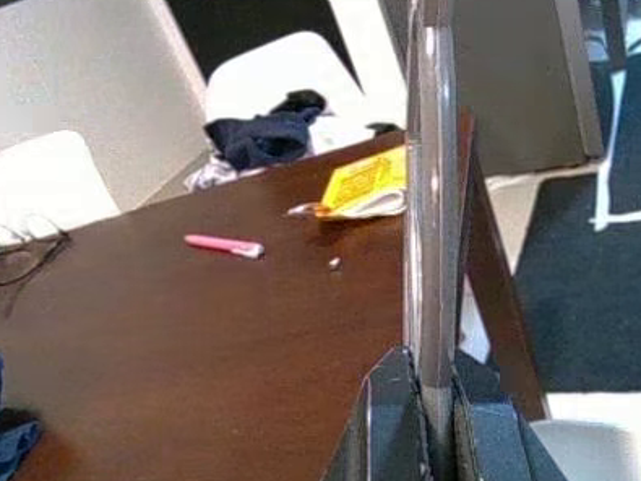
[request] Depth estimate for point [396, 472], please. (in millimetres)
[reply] 73
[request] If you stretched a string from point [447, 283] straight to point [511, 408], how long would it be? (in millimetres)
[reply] 20
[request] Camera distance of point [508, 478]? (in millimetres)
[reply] 72
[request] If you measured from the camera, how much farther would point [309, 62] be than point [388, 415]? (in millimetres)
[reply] 1144
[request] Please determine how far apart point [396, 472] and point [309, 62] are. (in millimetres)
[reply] 1205
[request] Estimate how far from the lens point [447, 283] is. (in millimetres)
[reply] 93
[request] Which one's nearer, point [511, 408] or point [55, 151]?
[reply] point [511, 408]
